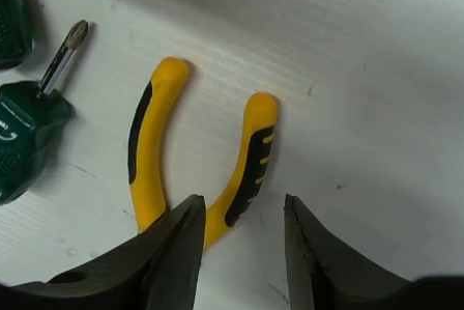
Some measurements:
**Question:** tool tip to the stubby green-handled screwdriver at column 1, row 157, distance please
[a] 0.06 m
[b] 0.40 m
[c] 0.21 m
[d] 0.11 m
**Answer:** d

